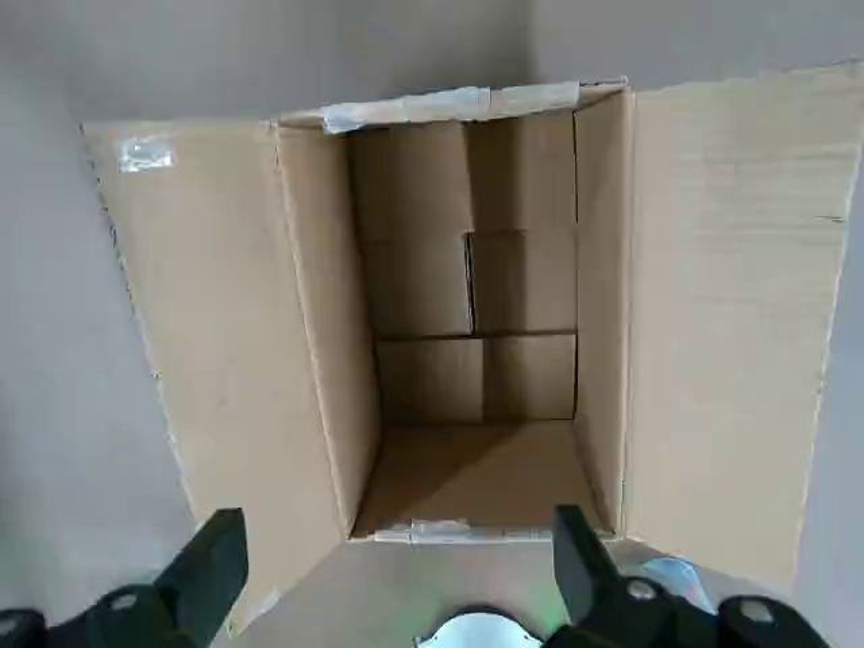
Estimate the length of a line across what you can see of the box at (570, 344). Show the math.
Actual span ≈ 39.4 cm
Edges: (154, 372), (829, 327)
Apparent span = √((829 − 154)² + (372 − 327)²) = 676 px
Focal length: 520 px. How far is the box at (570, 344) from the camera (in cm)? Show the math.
Depth = focal length × actual span / apparent span = 520 × 39.4 / 676 = 30.3 cm
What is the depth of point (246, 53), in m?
0.52
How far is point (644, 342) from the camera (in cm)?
34.4
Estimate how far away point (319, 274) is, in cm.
41.5
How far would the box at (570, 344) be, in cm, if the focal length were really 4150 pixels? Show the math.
Depth = focal length × actual span / apparent span = 4150 × 39.4 / 676 = 241.9 cm
